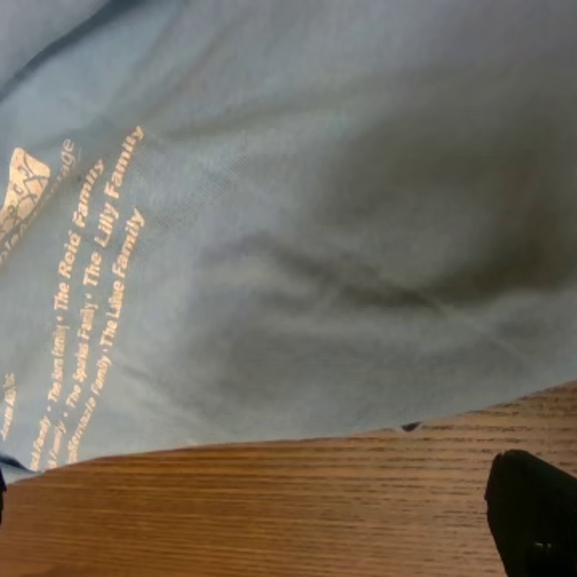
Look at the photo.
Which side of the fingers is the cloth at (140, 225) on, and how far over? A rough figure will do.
Left 3 cm

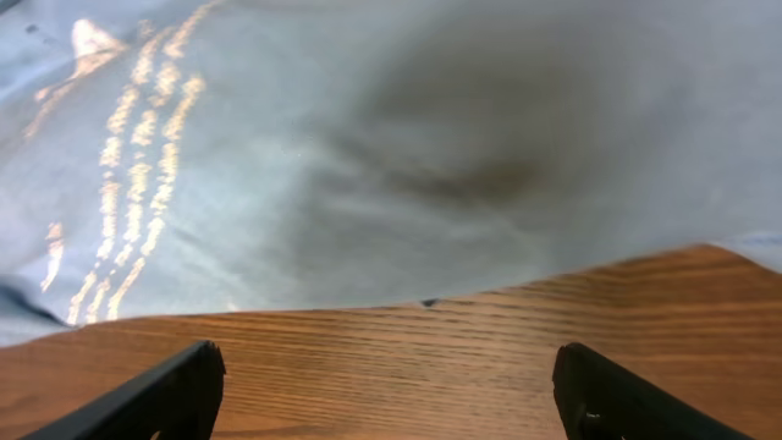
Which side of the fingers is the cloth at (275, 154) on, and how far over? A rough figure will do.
Left 4 cm

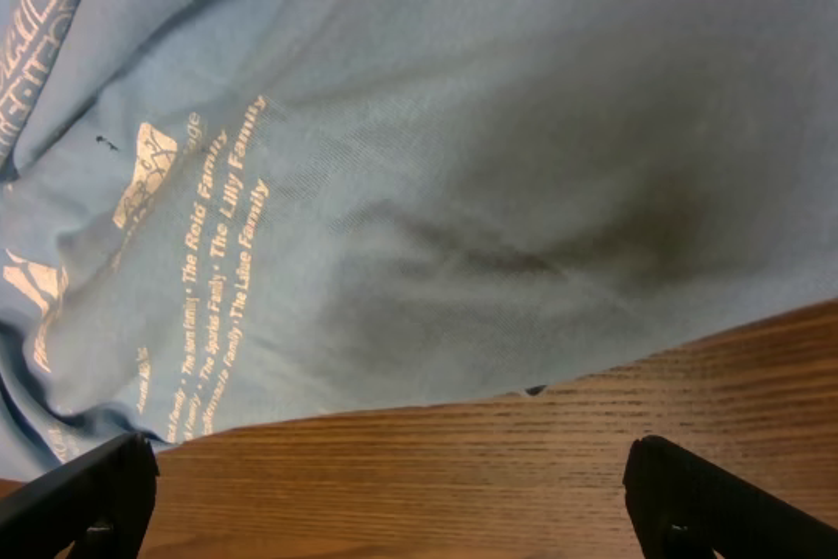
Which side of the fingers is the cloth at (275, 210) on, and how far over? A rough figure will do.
Left 3 cm

